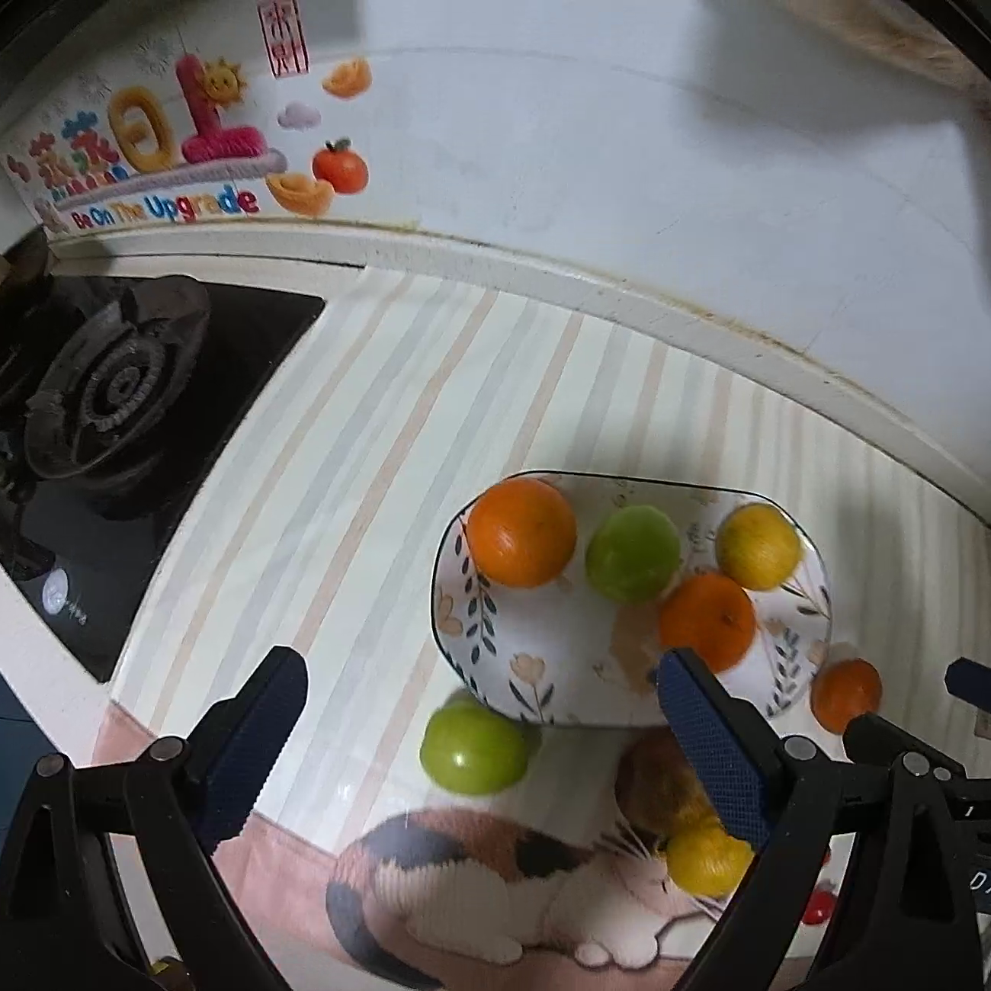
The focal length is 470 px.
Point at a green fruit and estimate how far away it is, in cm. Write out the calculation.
Location: (635, 545)
Edge pixels: (606, 595), (662, 512)
Apparent size = √((662 − 606)² + (595 − 512)²) = 100 px
Physical size ≈ 5.8 cm
Depth = focal length × physical size ÷ apparent size = 470 × 5.8 ÷ 100 = 27.3 cm
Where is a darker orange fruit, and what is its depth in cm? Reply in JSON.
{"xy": [707, 614], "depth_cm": 23.9}
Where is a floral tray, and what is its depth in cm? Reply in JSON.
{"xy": [554, 652], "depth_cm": 28.0}
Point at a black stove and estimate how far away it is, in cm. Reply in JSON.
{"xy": [88, 431], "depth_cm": 32.6}
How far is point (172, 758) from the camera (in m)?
0.063
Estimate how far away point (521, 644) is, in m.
0.282
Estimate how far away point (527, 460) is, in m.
0.338
